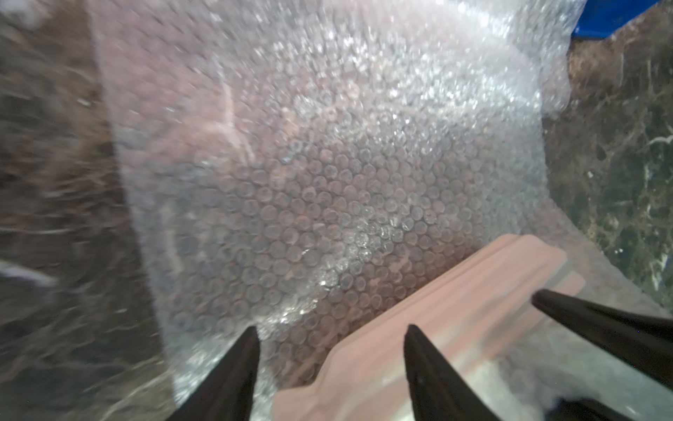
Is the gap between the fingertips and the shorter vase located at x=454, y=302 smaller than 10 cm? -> Yes
